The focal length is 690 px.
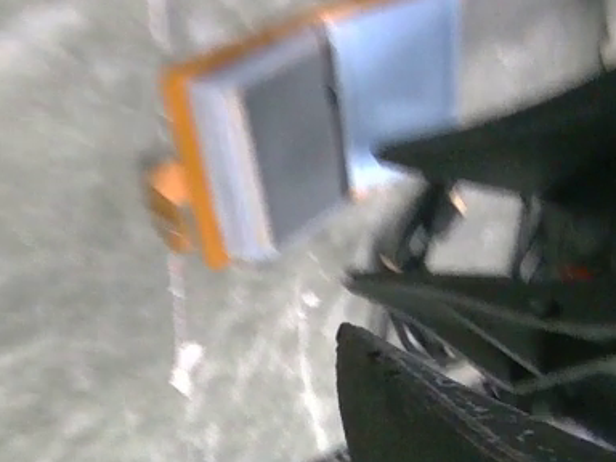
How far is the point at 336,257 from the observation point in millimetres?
401

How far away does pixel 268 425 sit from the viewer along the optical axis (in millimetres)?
427

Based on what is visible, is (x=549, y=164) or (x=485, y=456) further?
(x=549, y=164)

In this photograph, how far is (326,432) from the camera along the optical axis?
1.534 feet

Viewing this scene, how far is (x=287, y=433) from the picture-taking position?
0.442 m

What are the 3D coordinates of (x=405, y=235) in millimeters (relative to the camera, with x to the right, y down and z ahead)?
(52, 3, 416)

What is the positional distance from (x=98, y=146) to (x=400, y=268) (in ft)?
0.670

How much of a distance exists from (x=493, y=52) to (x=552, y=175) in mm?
129

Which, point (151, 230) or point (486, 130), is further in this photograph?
point (151, 230)

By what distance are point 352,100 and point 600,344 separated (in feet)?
0.497

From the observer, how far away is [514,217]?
49.2 cm

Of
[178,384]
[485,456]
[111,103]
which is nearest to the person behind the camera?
[485,456]

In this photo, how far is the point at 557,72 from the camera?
457 millimetres

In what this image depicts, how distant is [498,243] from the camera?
49.5cm

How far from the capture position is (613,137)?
28.1 centimetres

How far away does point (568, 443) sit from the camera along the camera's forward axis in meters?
0.092

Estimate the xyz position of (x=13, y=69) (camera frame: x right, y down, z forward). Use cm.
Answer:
(-11.0, -6.1, 24.6)

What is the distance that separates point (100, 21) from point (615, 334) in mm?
207

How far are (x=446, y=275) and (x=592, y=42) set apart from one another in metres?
0.261

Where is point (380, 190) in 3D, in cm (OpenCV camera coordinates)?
(3.8, -2.2, 40.2)

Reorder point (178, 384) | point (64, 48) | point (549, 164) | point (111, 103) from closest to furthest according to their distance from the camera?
point (64, 48) → point (111, 103) → point (549, 164) → point (178, 384)

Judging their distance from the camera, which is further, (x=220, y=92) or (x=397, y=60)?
(x=397, y=60)
